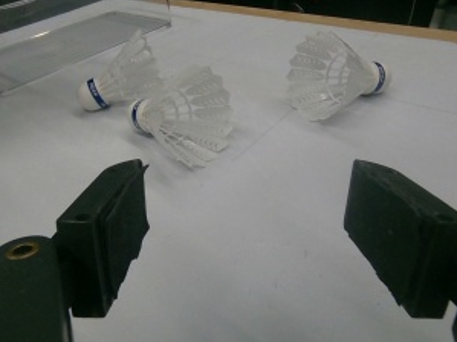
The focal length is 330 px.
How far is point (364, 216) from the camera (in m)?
0.094
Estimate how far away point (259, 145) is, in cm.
23.5
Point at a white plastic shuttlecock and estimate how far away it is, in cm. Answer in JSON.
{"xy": [333, 77], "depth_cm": 24.7}
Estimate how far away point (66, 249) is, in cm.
6.8
